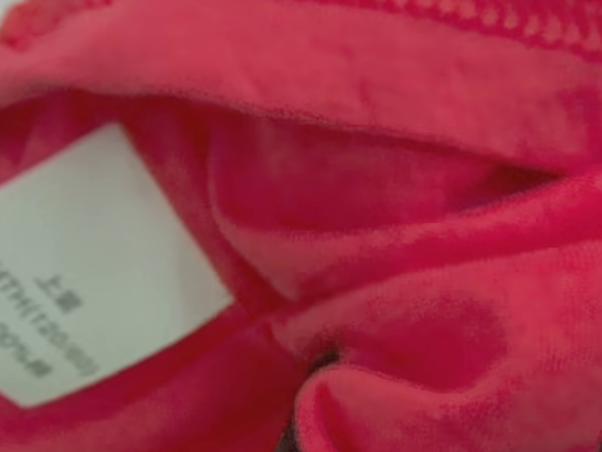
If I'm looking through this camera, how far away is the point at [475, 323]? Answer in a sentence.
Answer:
Seen from the camera, the point at [475, 323] lies at a depth of 8.1 centimetres.
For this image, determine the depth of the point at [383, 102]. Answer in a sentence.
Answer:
Relative to the camera, the point at [383, 102] sits at a depth of 8.6 centimetres.
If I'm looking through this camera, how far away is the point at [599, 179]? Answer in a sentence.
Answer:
The range from the camera to the point at [599, 179] is 8.4 centimetres.
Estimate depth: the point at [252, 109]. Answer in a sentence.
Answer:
The point at [252, 109] appears at a camera distance of 8.7 centimetres.
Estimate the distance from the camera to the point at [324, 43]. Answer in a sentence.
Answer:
The point at [324, 43] appears at a camera distance of 8.7 centimetres.
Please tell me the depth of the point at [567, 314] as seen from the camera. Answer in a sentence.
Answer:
Measured from the camera, the point at [567, 314] is 7.8 centimetres away.
